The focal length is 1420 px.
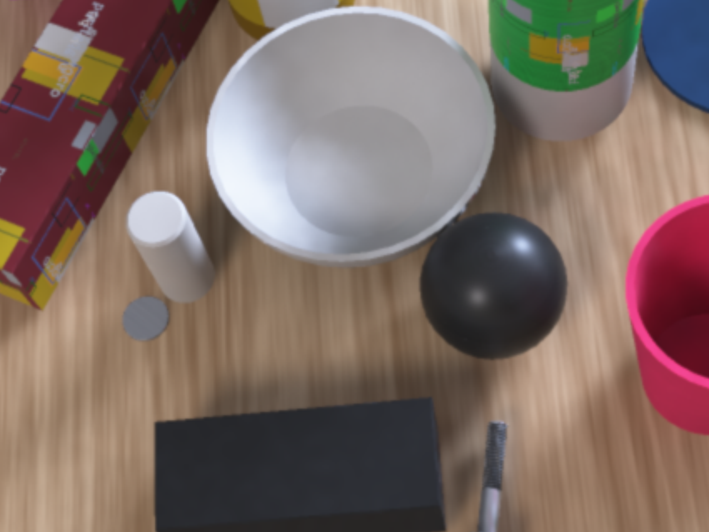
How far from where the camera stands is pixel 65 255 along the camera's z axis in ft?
1.96

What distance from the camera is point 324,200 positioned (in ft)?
1.97

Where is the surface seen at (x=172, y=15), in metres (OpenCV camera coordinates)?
(-0.078, -0.107, 0.613)

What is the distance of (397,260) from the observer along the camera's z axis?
58.8 cm

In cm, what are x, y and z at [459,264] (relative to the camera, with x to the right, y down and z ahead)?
(3.9, -0.1, 52.5)

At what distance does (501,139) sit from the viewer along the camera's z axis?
1.989 feet

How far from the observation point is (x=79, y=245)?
0.61 meters

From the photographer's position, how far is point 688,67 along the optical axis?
606 millimetres

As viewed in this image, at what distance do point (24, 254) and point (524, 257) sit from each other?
0.20 meters

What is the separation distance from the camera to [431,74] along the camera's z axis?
0.60m

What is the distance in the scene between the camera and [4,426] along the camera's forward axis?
0.58 m

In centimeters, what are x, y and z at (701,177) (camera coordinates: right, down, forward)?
(14.3, -3.6, 58.8)

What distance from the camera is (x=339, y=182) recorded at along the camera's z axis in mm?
602
